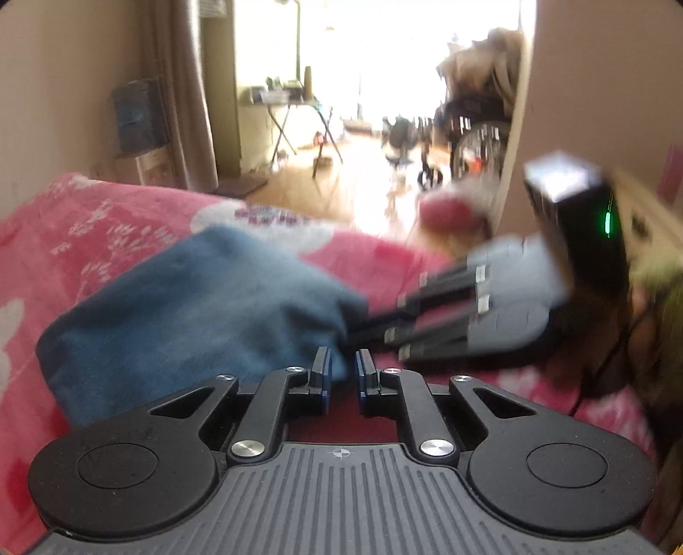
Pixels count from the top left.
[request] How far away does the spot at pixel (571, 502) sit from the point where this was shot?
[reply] About 36 millimetres from the camera.
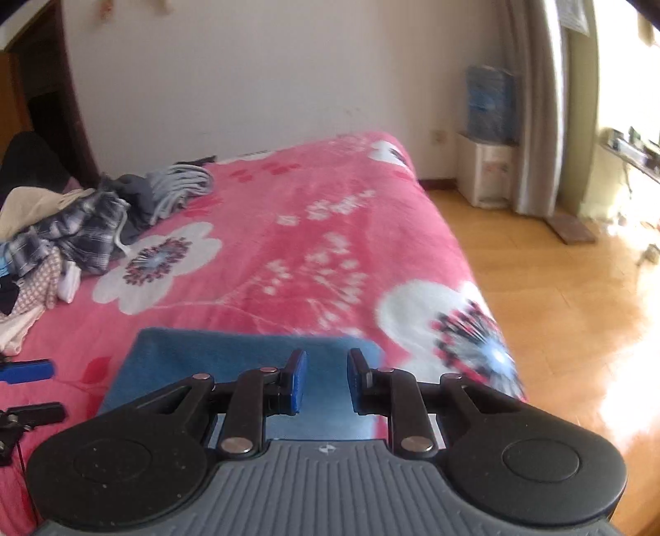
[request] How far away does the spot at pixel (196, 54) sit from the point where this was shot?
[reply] About 1194 millimetres from the camera.
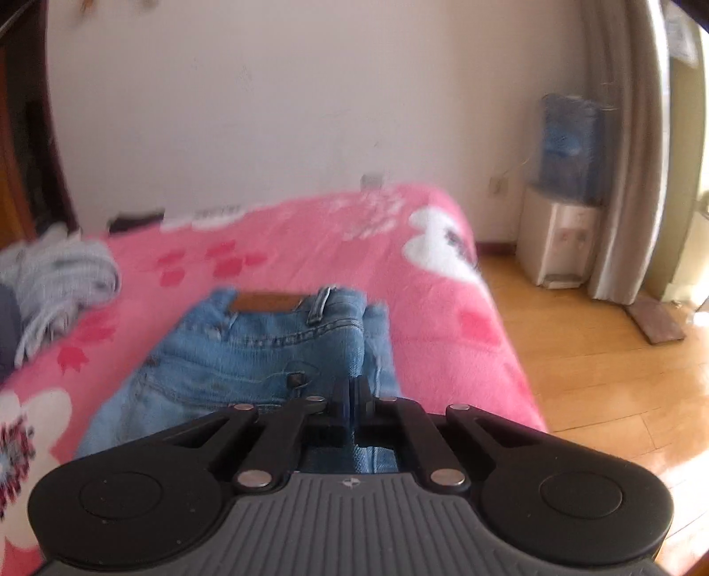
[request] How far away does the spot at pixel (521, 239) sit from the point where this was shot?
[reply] About 1261 millimetres from the camera.
